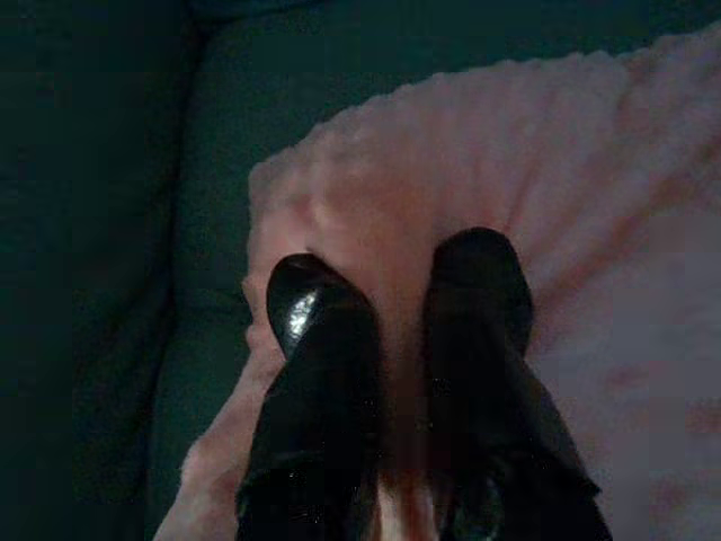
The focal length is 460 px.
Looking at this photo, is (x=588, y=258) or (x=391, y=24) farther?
(x=391, y=24)

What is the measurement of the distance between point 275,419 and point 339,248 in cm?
4.5

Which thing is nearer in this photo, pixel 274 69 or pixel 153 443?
pixel 153 443

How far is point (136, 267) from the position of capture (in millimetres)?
246

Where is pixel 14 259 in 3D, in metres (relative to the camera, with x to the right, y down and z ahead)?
(-0.148, -0.005, 0.192)

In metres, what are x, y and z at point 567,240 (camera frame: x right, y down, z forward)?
(0.049, -0.007, 0.111)

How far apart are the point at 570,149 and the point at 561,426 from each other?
0.269ft

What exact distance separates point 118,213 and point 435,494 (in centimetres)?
23.6

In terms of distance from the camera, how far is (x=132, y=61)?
0.283 meters

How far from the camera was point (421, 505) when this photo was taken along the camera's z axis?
7.5 cm

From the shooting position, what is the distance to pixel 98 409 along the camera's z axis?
8.10 inches

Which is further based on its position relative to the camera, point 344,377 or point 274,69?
point 274,69

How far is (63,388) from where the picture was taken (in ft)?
0.639

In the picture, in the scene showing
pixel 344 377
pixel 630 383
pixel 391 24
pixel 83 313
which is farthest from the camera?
pixel 391 24

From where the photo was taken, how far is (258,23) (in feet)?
1.162

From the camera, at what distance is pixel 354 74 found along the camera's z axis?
29.7cm

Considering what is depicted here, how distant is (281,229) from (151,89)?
0.239 m

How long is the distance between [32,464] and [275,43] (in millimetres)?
298

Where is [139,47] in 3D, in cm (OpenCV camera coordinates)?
(-14.6, -14.5, 29.3)

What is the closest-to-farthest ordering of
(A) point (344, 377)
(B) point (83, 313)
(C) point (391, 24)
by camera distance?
(A) point (344, 377), (B) point (83, 313), (C) point (391, 24)

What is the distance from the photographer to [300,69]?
1.031ft

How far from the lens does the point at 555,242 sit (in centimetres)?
11.1
